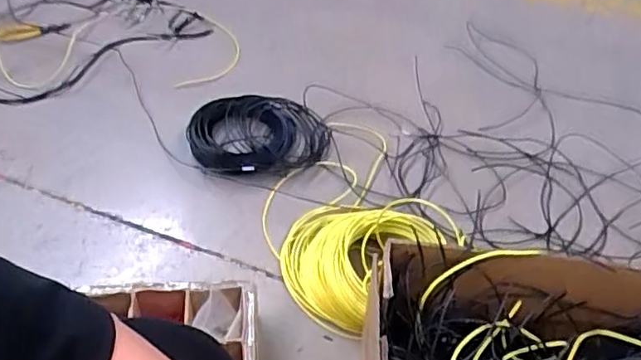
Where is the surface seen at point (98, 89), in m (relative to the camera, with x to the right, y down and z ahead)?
(-0.482, -0.195, 1.273)

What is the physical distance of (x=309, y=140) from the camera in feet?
3.818

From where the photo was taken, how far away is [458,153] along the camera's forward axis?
1.160 metres

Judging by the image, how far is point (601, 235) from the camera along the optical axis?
1047 mm

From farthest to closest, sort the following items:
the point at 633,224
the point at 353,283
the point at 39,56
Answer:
the point at 39,56 → the point at 633,224 → the point at 353,283

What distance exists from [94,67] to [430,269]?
0.910 meters

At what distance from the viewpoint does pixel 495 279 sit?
73.7 cm

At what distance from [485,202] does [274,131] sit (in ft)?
1.365

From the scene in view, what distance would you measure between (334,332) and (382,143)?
0.407 metres

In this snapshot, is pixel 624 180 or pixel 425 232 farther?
pixel 624 180

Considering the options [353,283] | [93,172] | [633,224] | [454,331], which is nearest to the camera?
[454,331]

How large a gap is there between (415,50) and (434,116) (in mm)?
374

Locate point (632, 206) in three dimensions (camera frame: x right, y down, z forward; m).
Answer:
(0.539, 0.048, 1.089)

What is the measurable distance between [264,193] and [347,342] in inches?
12.21

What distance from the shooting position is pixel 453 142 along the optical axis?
45.96 inches

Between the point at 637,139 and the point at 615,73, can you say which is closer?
the point at 637,139

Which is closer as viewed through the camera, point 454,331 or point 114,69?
point 454,331

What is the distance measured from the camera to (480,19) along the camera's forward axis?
1513mm

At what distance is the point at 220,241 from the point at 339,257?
0.273 meters

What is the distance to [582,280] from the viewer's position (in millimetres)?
731

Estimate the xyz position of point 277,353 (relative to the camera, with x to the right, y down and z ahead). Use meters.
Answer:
(-0.065, 0.260, 0.884)

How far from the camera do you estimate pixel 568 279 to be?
2.395 ft

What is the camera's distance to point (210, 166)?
3.591 ft
